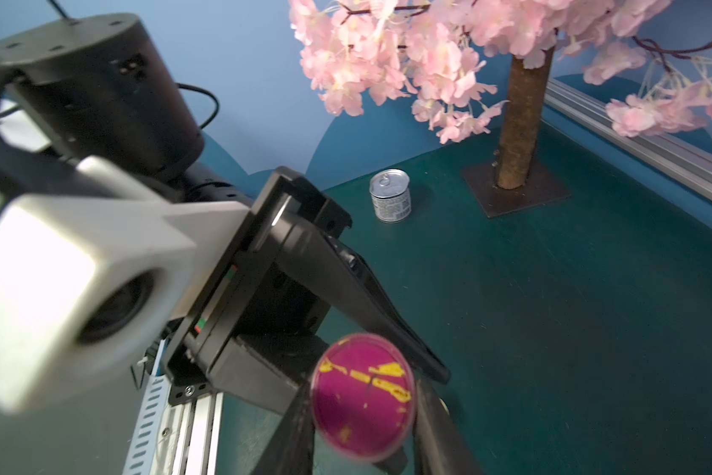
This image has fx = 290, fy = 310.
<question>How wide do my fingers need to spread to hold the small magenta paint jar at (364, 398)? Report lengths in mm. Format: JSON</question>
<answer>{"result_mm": 30}</answer>
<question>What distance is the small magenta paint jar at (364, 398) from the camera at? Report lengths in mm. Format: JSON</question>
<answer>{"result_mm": 82}</answer>
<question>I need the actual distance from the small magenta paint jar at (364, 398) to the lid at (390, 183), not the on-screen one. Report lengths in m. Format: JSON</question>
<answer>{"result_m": 0.480}</answer>
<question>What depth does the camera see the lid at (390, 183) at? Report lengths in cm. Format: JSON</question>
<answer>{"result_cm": 53.8}</answer>
